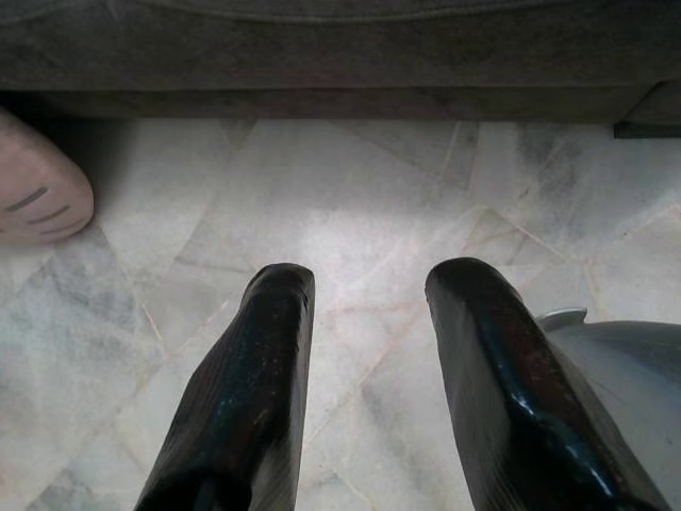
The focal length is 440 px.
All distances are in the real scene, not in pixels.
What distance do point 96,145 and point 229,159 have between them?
0.289 metres

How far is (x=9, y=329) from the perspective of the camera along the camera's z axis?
2.577ft

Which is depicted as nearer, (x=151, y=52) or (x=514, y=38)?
(x=514, y=38)

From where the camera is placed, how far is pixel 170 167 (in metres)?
0.769

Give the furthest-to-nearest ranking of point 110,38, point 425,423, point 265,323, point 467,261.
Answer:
point 425,423 > point 110,38 > point 467,261 > point 265,323

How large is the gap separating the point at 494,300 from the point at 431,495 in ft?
2.022

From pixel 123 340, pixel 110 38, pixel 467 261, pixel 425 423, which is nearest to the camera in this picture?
pixel 467 261

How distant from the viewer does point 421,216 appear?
2.106ft

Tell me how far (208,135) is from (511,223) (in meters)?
0.528

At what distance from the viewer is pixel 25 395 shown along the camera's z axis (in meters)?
0.767

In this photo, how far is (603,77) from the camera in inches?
14.13

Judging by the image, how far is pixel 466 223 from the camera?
2.055 feet

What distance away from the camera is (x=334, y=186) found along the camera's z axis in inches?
26.70

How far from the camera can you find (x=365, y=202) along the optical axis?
2.177 feet

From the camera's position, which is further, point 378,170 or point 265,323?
point 378,170

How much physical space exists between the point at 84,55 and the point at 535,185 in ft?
1.890

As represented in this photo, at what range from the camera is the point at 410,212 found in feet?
2.122

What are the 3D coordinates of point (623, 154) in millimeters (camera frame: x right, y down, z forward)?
(387, -137, 594)

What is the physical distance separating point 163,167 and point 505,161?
22.80 inches

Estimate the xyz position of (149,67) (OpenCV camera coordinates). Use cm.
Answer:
(-20.0, -19.2, 44.3)

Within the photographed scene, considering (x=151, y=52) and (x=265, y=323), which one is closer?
(x=265, y=323)

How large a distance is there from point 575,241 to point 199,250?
0.572 meters

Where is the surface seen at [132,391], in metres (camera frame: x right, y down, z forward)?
(-0.352, 0.229, 0.716)
